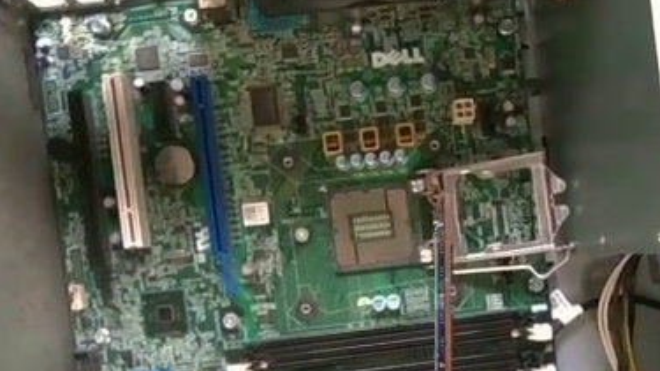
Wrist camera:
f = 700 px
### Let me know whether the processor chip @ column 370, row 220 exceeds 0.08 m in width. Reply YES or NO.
NO

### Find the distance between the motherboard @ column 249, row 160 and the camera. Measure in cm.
Somewhere near 35.4 cm.

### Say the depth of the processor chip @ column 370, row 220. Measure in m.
Roughly 0.354 m from the viewpoint.

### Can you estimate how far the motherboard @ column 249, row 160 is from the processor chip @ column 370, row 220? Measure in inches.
Around 2.7 in, point to point.

